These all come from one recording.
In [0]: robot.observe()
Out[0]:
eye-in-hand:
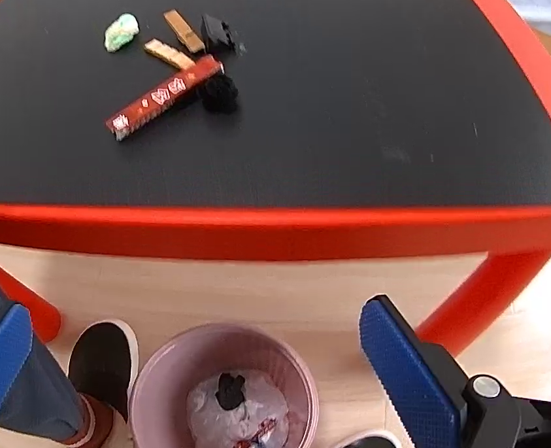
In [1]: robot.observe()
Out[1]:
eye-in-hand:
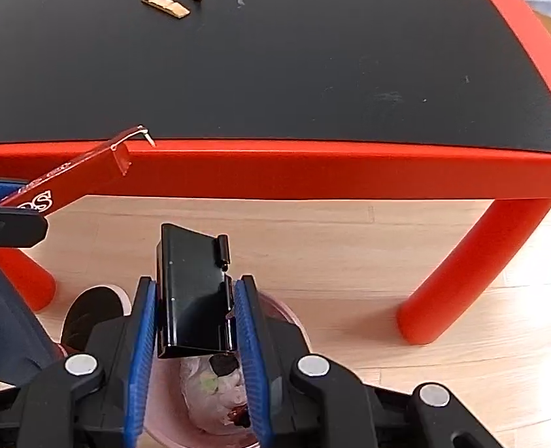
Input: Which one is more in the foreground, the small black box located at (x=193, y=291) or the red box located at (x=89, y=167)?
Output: The small black box.
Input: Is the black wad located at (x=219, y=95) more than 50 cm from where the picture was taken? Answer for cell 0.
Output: No.
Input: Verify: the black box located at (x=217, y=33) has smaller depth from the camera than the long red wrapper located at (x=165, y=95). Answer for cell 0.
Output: No.
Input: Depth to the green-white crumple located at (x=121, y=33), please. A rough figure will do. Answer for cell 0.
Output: 31 cm.
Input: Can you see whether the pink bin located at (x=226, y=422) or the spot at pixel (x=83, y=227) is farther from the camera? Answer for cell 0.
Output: The pink bin located at (x=226, y=422).
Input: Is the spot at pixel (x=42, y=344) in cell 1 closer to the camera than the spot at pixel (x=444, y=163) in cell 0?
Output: No.
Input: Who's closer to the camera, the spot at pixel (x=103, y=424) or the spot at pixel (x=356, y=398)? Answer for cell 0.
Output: The spot at pixel (x=103, y=424).
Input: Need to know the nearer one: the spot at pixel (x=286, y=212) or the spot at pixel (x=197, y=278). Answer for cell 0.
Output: The spot at pixel (x=286, y=212).
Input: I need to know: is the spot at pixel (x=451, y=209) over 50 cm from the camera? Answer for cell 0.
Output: No.
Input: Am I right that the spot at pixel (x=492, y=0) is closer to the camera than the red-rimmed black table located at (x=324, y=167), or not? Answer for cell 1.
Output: No.
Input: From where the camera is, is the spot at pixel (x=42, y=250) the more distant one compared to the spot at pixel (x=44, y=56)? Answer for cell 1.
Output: Yes.
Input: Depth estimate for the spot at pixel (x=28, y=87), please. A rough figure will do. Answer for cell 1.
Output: 26 cm.
